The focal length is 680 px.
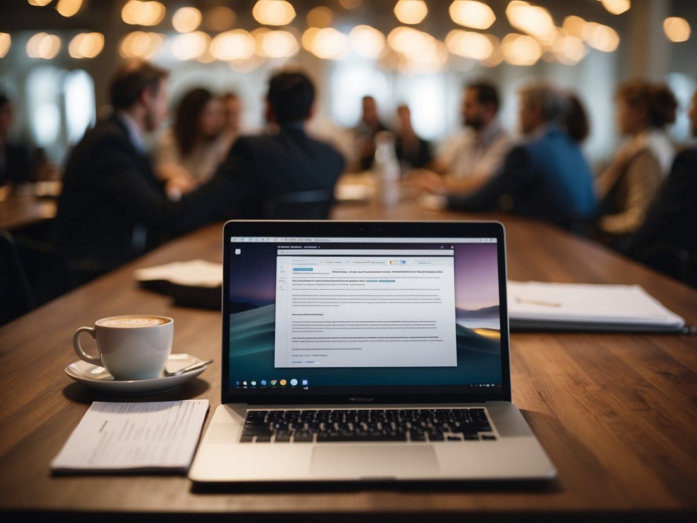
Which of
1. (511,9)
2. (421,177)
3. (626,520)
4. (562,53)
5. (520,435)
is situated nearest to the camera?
(626,520)

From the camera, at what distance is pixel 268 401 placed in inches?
34.4

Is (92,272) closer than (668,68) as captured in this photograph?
Yes

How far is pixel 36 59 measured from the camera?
9925 mm

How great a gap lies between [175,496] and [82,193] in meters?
2.22

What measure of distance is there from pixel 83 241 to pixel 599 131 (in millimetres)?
8382

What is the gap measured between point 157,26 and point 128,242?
8.09 metres

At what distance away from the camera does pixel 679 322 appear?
124 centimetres

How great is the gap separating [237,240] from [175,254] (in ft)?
3.89

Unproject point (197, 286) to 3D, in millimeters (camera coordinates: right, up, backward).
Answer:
(-315, -52, -1421)

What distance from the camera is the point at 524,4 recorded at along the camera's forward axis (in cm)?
567

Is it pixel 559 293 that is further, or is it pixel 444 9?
pixel 444 9

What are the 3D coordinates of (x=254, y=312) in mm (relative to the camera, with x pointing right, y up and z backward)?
(-124, -67, -903)

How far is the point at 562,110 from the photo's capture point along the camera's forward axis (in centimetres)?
383

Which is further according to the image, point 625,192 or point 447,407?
point 625,192

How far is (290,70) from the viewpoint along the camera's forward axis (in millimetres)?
2843

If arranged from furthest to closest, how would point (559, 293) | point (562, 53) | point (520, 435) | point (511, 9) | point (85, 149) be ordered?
point (562, 53)
point (511, 9)
point (85, 149)
point (559, 293)
point (520, 435)

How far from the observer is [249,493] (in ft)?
2.22

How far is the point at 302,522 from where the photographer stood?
0.64 metres

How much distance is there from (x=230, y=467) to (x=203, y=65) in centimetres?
1068

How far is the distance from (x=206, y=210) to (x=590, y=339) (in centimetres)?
164

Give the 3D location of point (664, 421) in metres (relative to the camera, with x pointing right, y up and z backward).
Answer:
(0.40, -0.20, -0.84)

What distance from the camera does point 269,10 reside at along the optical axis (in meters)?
6.48
